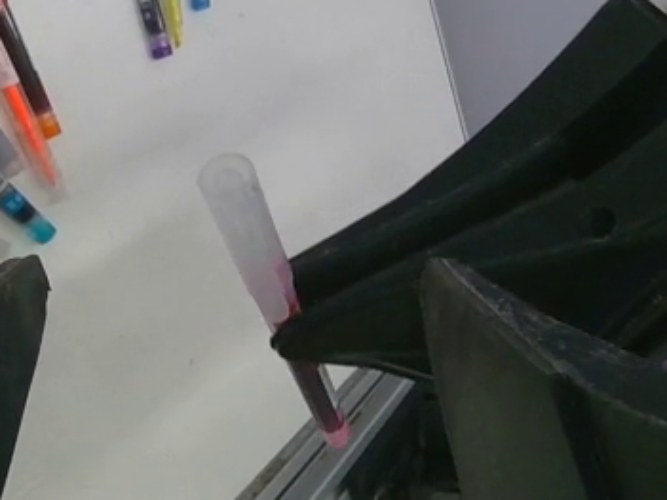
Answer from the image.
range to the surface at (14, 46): 284 millimeters
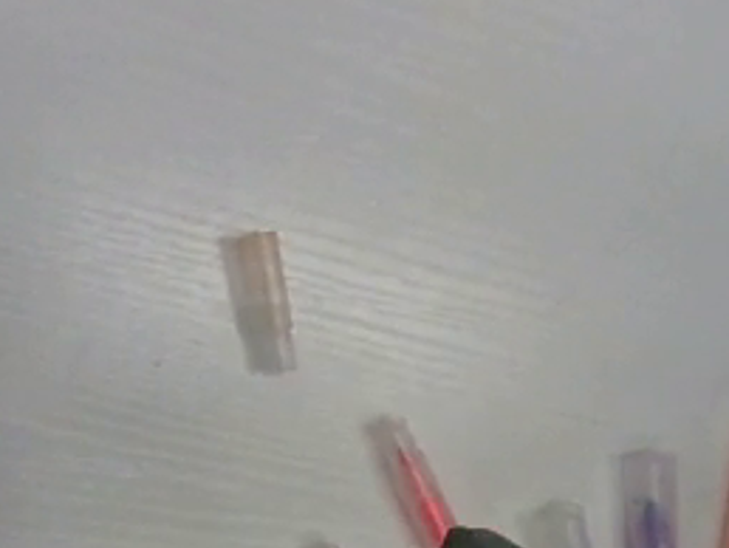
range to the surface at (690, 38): 319 millimeters
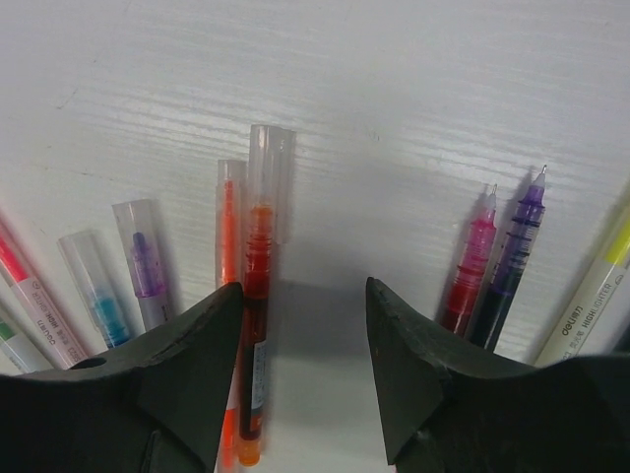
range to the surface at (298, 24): 139 millimeters
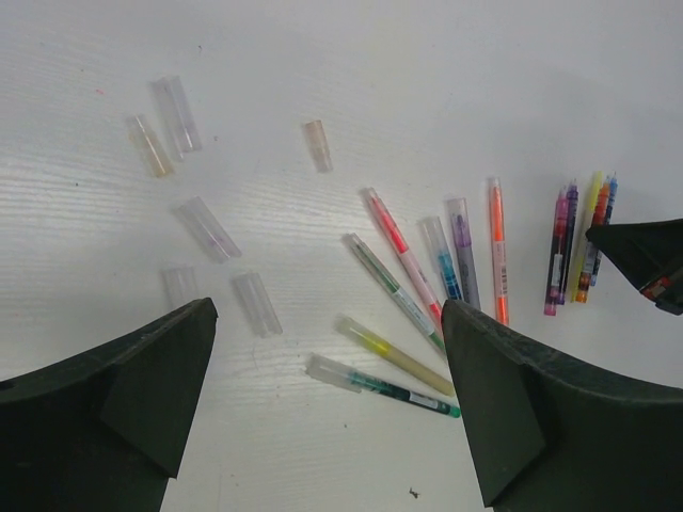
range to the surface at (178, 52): 232 millimeters
